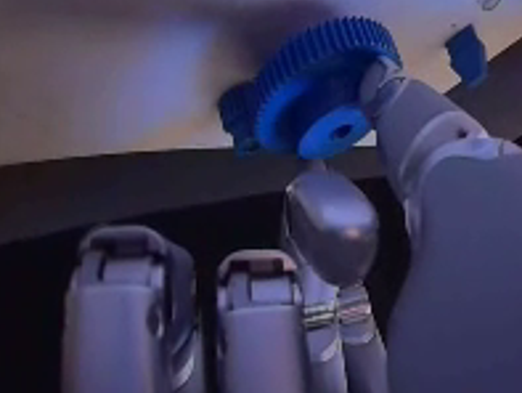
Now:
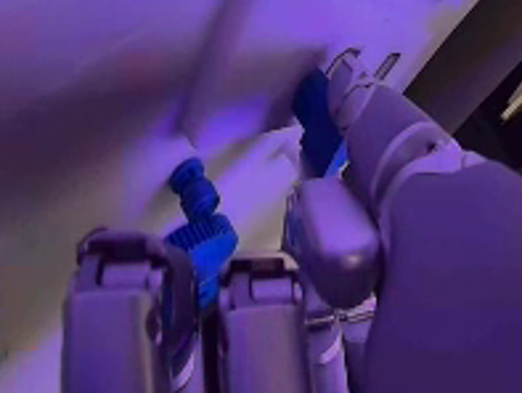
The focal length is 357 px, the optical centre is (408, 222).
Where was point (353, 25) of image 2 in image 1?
out of view
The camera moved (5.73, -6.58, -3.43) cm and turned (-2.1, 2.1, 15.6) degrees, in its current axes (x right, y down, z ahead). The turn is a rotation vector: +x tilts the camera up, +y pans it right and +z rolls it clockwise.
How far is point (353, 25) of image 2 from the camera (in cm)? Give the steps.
Same point in image 1: out of view, so can't triangulate
Depth ≈ 12.1 cm
